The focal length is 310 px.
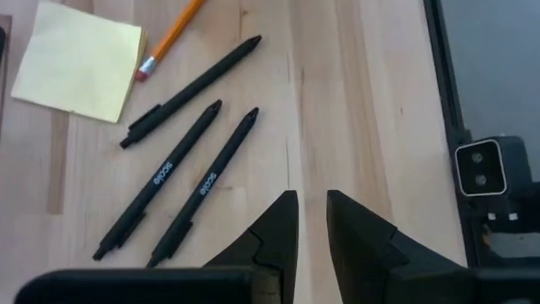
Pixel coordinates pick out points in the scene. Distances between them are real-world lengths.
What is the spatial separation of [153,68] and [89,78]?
0.157 feet

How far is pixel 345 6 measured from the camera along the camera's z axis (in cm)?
29.6

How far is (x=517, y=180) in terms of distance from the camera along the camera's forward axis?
223 millimetres

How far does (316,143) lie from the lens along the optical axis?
0.870 ft

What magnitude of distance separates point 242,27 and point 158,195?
15.9 cm

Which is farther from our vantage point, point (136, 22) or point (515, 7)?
point (515, 7)

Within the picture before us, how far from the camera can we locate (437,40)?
0.983 ft

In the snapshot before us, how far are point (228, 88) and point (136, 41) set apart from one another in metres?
0.079

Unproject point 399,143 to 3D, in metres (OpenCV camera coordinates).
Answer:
(0.117, -0.008, 0.276)

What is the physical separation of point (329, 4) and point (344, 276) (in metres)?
0.276

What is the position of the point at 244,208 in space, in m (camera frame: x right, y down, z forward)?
(-0.020, 0.045, 0.247)

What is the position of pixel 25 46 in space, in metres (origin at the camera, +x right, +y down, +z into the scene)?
(-0.189, -0.081, 0.248)

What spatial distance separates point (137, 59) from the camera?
0.251m

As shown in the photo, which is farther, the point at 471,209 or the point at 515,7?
the point at 515,7

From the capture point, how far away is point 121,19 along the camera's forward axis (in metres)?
0.262

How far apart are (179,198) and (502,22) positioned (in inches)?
61.19

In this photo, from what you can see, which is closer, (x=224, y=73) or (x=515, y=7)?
(x=224, y=73)

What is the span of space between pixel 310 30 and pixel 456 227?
0.722 ft

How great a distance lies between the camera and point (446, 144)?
281 millimetres

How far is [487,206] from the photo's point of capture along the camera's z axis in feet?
0.812

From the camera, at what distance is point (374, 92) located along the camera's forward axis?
0.282 m
